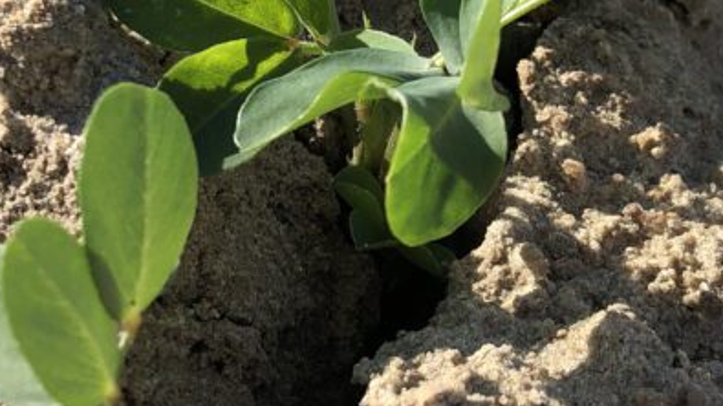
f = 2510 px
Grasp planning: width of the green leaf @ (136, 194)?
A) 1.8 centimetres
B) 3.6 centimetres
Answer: A)
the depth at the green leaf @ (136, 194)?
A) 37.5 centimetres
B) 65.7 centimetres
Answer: A)
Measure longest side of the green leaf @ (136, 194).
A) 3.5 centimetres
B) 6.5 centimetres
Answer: A)
